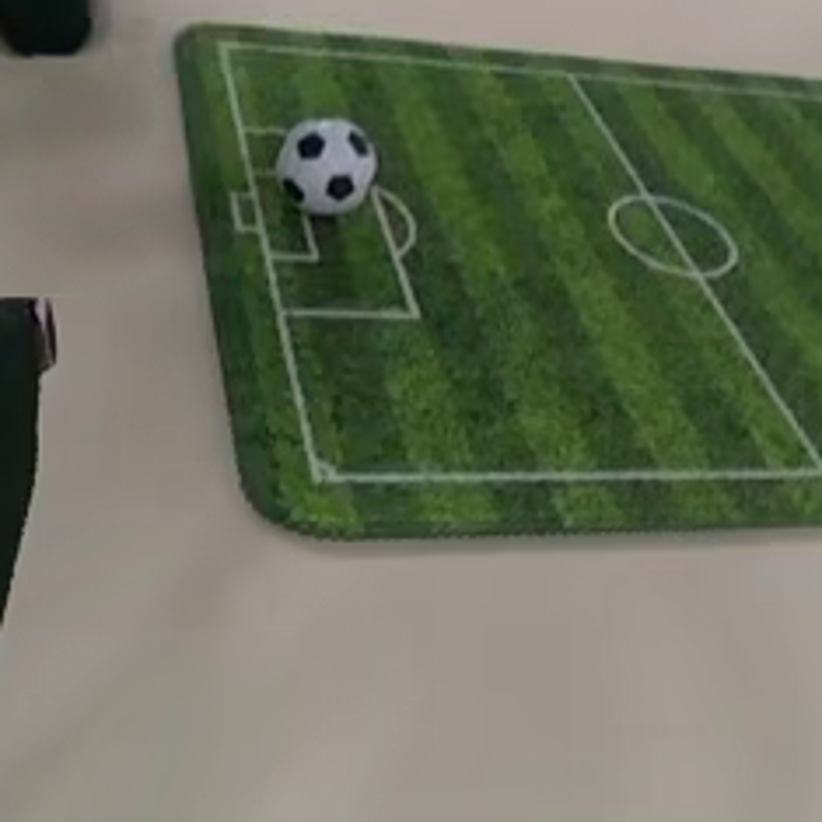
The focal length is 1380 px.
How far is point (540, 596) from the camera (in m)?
0.232
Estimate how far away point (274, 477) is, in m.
0.241
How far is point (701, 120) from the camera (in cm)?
40.5
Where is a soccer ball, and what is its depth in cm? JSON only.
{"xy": [323, 162], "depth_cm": 30.9}
